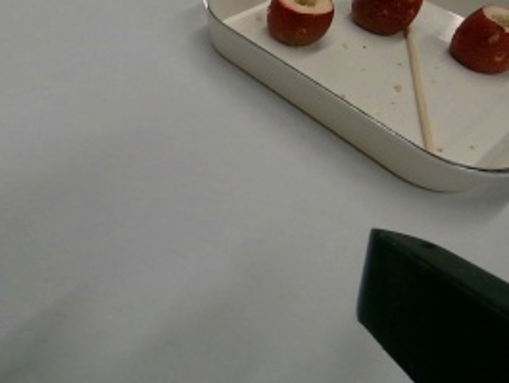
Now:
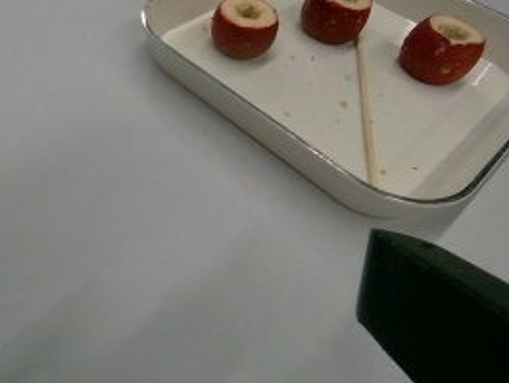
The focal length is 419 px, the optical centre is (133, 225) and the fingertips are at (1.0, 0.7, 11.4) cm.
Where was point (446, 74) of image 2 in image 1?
[499, 62]
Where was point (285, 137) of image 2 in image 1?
[347, 111]
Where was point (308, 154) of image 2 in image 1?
[370, 126]
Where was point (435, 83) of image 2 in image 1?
[486, 72]
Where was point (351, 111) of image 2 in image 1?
[405, 94]
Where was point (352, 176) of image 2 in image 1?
[416, 145]
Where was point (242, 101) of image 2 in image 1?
[303, 76]
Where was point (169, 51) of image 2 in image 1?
[231, 32]
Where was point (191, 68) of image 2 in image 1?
[251, 47]
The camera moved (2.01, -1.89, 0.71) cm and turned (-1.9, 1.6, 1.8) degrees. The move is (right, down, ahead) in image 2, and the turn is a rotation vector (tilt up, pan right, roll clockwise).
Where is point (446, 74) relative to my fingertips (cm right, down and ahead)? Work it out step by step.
Match in image 1: (499, 62)
Lens distortion: small
Corrected for the turn = (499, 62) rotated by (1.9, -1.6, -1.8) degrees = (478, 39)
Parallax in y = 39 − 74 = -35 px
Pixels from centre = 39 − 225 = -186 px
Depth = (focal length × move down − pixels from centre × move ahead) / parallax = (419 × (-1.89) − (-186) × 0.71) / (-35) = (-791.91 − (-132.06)) / (-35) = -659.85 / (-35) = 18.9 cm
Right of the camera ≈ 14.3 cm
Down from the camera ≈ -6.9 cm
From the fingertips = (right, down, depth) − fingertips = (14.3, -6.9, 18.9) − (1.0, 0.7, 11.4) = (13.3, -7.6, 7.5) cm
Would the fingertips close on that exact spot? no
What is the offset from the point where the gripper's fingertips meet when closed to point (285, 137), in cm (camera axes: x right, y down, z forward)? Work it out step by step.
Match in image 1: (347, 111)
Lens distortion: small
Corrected for the turn = (347, 111) rotated by (1.9, -1.6, -1.8) degrees = (331, 91)
Parallax in x = 331 − 285 = 46 px
Pixels from centre = 331 − 133 = 198 px
Depth = (focal length × move right − pixels from centre × move ahead) / parallax = (419 × 2.01 − 198 × 0.71) / 46 = (842.19 − 140.58) / 46 = 701.61 / 46 = 15.3 cm
Right of the camera = (x − centre x) × depth / focal length = (285 − 133) × 15.3 / 419 = 5.6 cm
Down from the camera = (y − centre y) × depth / focal length = (137 − 225) × 15.3 / 419 = -3.2 cm
From the fingertips = (right, down, depth) − fingertips = (5.6, -3.2, 15.3) − (1.0, 0.7, 11.4) = (4.6, -3.9, 3.9) cm
Would the fingertips close on that exact spot? no
